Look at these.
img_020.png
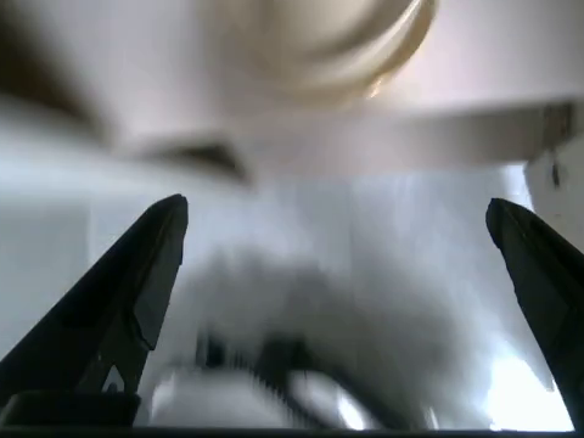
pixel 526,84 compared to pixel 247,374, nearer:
pixel 526,84
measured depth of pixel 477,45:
0.27 meters
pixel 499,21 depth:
0.26 meters
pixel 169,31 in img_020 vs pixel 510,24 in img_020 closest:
pixel 510,24 in img_020
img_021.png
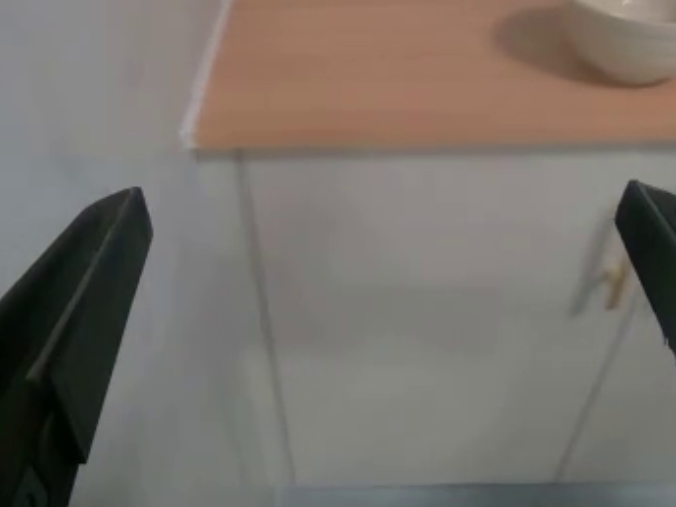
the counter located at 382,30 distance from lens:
0.62 meters
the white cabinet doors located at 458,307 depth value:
0.67 meters
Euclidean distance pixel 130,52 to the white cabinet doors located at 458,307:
0.43 meters
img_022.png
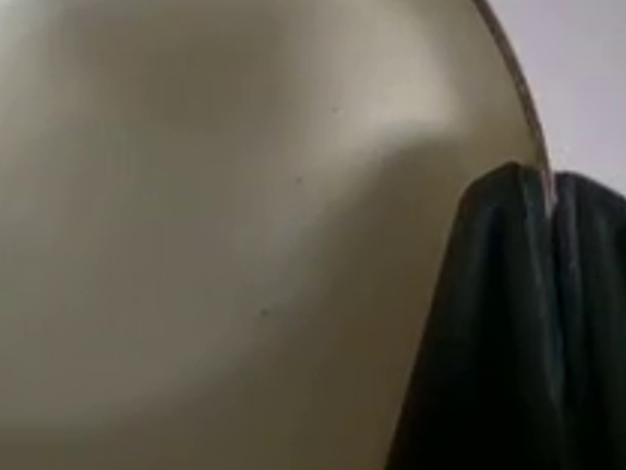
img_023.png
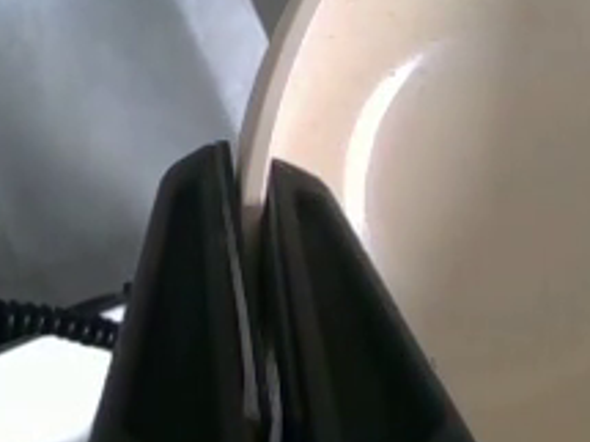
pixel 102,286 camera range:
0.85 meters
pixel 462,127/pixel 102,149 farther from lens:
pixel 102,149
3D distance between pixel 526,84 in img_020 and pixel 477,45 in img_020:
0.04 meters
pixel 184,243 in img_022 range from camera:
0.17 meters
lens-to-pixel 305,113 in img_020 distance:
0.31 meters
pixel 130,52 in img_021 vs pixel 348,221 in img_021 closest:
pixel 130,52 in img_021
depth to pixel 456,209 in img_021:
0.57 meters
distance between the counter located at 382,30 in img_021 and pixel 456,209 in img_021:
0.20 meters
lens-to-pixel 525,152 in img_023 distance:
0.18 meters
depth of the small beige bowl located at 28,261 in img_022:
0.18 meters
